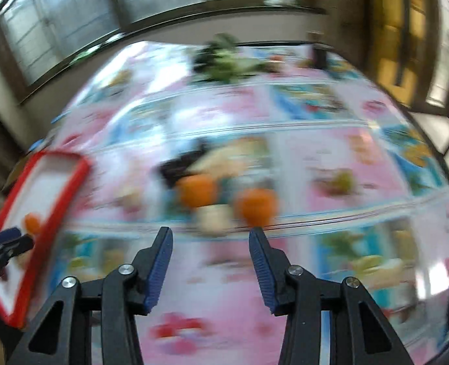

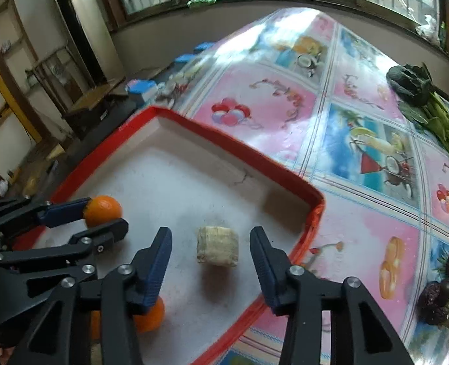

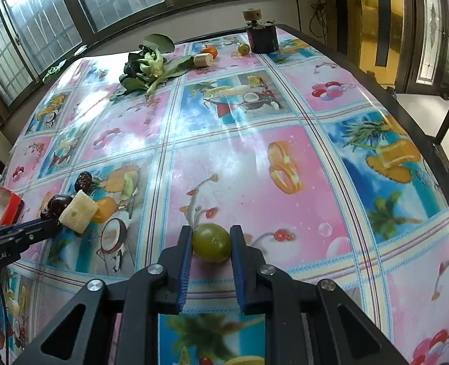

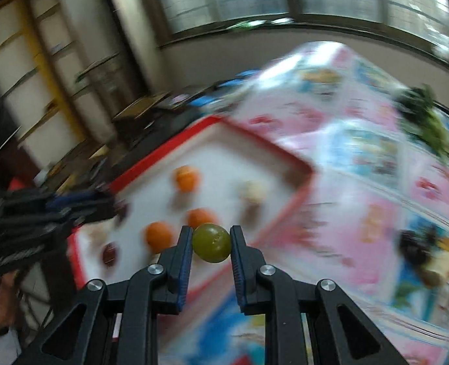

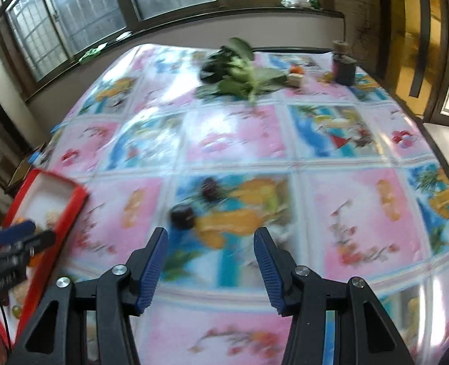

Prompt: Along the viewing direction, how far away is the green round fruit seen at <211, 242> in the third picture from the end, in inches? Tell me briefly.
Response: The depth is 4.1 inches.

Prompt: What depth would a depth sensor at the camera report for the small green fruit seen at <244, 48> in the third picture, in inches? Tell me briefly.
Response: 12.4 inches from the camera.

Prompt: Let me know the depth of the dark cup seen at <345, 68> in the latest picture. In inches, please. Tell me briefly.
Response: It's roughly 11.9 inches from the lens.

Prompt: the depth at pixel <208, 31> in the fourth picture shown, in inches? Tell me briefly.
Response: Pixel <208, 31> in the fourth picture shown sits about 52.0 inches away.

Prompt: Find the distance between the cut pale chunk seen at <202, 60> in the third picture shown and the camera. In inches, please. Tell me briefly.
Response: The depth is 12.0 inches.

